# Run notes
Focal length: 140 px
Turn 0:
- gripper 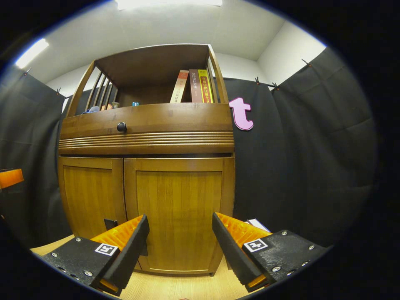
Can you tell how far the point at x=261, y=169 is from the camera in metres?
0.836 meters

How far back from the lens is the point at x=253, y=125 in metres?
0.890 meters

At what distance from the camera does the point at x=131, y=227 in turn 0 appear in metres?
0.101 meters

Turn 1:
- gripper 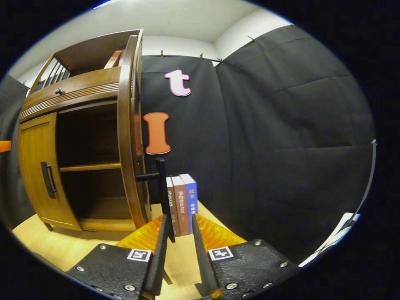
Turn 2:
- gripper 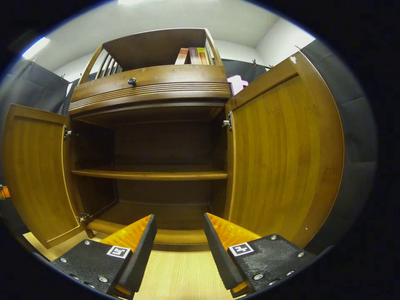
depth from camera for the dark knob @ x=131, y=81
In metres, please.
0.292 meters

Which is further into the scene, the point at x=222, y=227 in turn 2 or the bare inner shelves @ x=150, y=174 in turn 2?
the bare inner shelves @ x=150, y=174 in turn 2

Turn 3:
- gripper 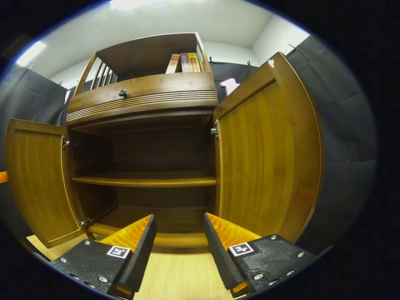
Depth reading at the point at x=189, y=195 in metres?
0.710 meters

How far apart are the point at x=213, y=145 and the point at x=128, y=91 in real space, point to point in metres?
0.331 meters

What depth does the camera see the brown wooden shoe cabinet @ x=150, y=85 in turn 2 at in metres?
0.316 meters

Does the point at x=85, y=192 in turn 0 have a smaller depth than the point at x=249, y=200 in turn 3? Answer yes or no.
no

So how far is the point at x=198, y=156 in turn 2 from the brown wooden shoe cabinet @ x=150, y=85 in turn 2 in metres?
0.456 meters

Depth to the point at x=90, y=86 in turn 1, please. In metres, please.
0.266 meters

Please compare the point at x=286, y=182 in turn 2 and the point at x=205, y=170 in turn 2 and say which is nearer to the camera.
the point at x=286, y=182 in turn 2

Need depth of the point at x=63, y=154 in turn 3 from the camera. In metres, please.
0.279 meters

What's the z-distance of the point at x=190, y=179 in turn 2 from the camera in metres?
0.331 meters

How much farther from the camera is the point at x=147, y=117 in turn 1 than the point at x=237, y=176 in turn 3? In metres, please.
0.570 meters

